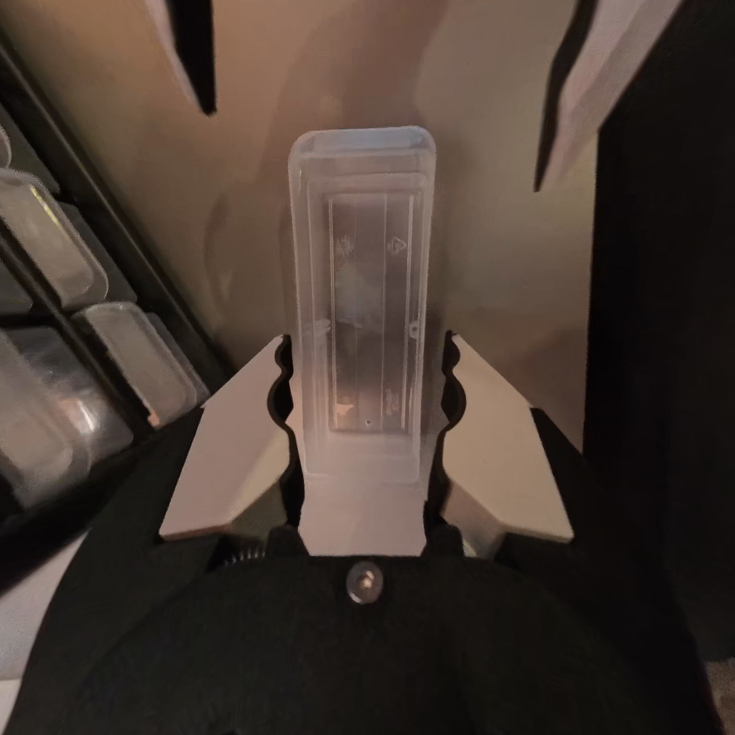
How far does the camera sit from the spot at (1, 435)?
3.3 inches.
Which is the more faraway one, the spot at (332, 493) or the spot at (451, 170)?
The spot at (332, 493).
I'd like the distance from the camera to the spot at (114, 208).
6.1 inches.
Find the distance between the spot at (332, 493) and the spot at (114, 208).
7.7 inches.
